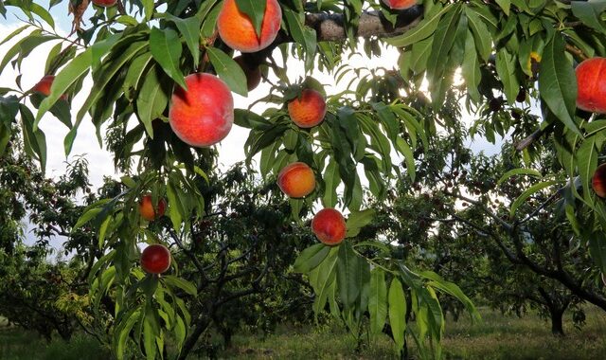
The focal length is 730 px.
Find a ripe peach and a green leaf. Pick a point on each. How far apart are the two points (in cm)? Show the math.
Ripe peach: pixel (202, 110), depth ~ 78.1 cm
Green leaf: pixel (559, 82), depth ~ 76.8 cm
Offset in the image plane ~ 37.8 cm
Depth offset = 78.1 - 76.8 = 1.3 cm
Distance = sqrt(offset in the image plane**2 + depth offset**2) = sqrt(37.8**2 + 1.3**2) = 37.8 cm
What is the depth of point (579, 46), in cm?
91.2
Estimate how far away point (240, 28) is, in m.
0.79
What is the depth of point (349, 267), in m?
1.16
